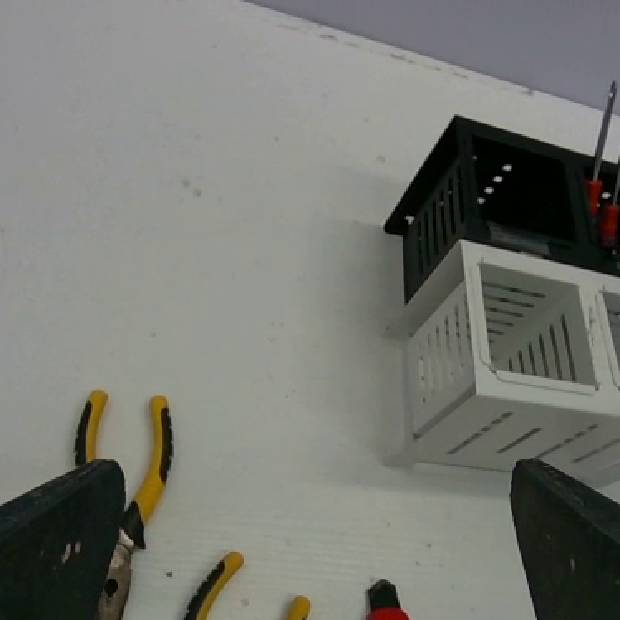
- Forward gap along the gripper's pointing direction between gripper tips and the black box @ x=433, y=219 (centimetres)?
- 32.3 centimeters
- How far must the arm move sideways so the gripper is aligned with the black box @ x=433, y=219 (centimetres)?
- right 7.4 centimeters
